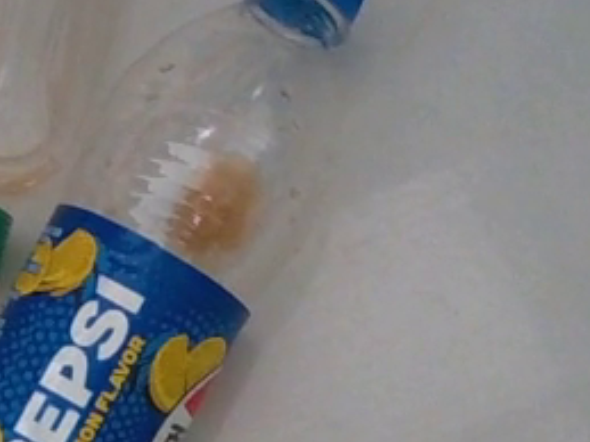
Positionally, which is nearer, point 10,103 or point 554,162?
point 10,103

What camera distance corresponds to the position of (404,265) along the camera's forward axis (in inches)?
10.23

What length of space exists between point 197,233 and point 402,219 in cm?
7.5

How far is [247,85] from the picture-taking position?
0.219m

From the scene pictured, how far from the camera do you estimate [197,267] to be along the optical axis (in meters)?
0.216

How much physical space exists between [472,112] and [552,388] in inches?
3.18

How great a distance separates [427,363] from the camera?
25.2cm

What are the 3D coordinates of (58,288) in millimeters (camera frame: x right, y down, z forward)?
(-54, 15, 201)

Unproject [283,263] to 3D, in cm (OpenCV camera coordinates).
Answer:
(-0.3, 1.1, 23.5)

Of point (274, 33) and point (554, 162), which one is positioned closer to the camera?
point (274, 33)

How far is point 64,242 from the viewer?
20.6 cm

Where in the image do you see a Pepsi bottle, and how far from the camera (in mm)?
(83, 383), 193 mm

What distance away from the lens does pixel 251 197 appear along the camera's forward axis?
21.8cm

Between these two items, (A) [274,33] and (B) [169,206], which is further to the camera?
(A) [274,33]

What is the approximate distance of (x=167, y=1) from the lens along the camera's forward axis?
0.286 metres

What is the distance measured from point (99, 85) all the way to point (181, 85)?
7.1 cm

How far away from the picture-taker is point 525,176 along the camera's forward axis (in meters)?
0.266

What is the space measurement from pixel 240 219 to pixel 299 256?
0.048 metres
